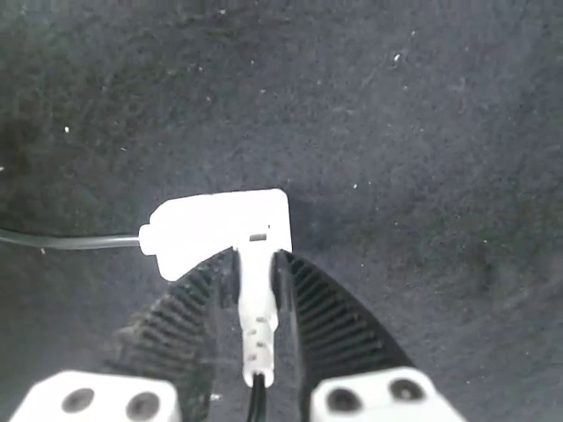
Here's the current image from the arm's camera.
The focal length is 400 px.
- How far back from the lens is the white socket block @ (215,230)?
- Approximately 0.137 m
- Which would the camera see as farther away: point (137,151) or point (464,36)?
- Point (137,151)
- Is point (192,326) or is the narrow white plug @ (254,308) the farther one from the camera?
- The narrow white plug @ (254,308)
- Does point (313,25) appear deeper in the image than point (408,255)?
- No
